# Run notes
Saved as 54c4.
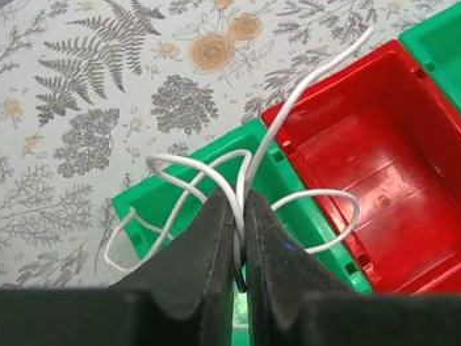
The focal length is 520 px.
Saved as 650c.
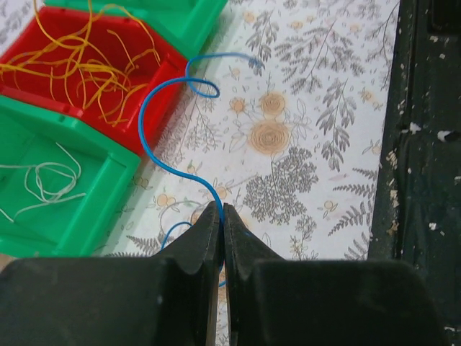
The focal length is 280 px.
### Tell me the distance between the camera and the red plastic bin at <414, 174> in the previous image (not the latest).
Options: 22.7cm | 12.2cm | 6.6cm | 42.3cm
42.3cm

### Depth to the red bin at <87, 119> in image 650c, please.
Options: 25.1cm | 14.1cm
25.1cm

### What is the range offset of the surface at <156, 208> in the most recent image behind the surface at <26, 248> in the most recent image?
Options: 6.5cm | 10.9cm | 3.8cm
6.5cm

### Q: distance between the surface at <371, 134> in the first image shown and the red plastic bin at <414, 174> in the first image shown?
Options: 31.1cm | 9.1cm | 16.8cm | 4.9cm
4.9cm

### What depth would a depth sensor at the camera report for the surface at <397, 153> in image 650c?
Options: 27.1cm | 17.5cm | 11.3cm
27.1cm

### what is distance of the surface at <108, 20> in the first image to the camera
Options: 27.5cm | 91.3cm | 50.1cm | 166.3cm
50.1cm

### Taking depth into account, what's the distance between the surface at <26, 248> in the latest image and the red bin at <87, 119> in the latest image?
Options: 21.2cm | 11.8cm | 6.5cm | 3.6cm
11.8cm

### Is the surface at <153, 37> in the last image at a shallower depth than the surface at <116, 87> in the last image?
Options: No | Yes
Yes

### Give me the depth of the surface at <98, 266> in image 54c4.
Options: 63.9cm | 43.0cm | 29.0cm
43.0cm

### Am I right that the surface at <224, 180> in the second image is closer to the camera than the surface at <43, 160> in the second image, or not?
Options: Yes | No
Yes

